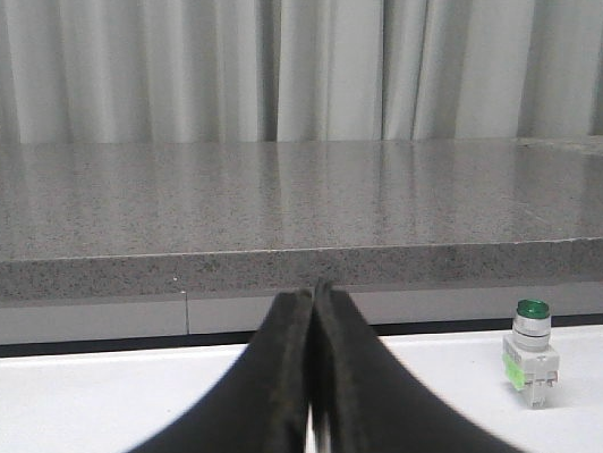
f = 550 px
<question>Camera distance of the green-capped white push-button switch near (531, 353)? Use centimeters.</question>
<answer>Its depth is about 43.1 cm.</answer>
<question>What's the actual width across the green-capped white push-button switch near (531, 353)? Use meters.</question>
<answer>Best guess: 0.040 m.</answer>
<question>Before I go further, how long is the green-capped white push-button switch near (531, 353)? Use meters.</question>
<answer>Somewhere around 0.085 m.</answer>
